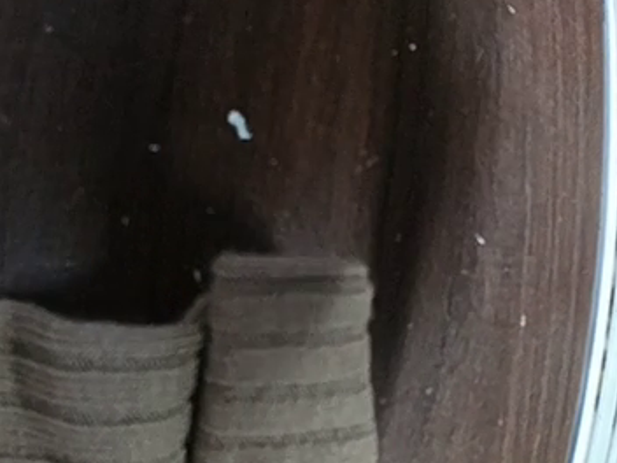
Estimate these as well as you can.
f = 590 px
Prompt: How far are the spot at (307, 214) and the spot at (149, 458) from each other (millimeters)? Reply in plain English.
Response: The distance is about 47 millimetres.

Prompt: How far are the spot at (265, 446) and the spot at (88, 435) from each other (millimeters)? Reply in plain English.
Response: The distance is about 24 millimetres.

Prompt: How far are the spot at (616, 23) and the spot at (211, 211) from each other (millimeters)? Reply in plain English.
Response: The distance is about 203 millimetres.

